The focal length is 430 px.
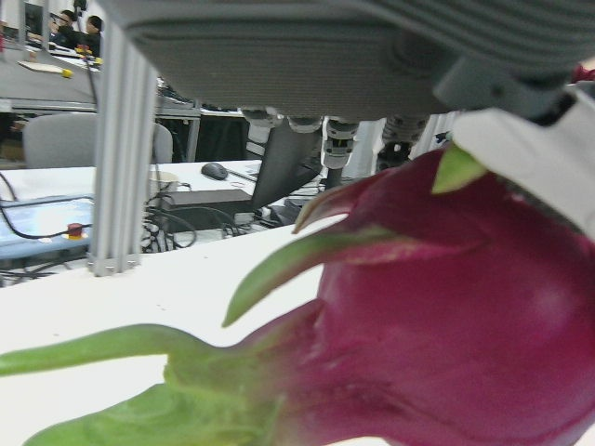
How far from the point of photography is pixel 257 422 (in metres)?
0.119

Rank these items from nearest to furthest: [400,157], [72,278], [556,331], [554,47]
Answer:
[554,47] → [556,331] → [400,157] → [72,278]

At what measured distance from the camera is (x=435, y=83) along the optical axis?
0.082 m

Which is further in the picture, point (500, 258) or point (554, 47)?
point (500, 258)

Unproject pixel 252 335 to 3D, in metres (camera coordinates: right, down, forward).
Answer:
(-0.014, 0.034, 0.128)

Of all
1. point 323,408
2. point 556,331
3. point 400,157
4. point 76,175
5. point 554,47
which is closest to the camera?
point 554,47

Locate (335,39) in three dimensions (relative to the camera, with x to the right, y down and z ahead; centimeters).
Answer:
(0.6, -3.1, 7.4)

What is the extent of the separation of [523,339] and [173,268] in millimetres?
609

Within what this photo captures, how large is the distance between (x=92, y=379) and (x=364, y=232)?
41.4 cm

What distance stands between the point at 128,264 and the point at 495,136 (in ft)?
2.019

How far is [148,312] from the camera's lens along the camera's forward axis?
541 millimetres

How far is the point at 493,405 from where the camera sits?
10.2 centimetres

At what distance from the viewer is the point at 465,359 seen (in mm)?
102

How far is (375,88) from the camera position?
0.285ft

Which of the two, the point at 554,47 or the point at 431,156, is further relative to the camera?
the point at 431,156

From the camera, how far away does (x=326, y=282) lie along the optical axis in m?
0.119

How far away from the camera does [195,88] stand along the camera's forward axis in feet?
0.303

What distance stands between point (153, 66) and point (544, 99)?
0.242 feet

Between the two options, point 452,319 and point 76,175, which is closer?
point 452,319

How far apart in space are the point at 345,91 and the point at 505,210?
0.156 feet

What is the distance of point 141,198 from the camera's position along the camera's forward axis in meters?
0.592

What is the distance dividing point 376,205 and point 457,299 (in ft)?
0.100

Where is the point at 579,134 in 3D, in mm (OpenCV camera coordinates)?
(48, -15, 73)
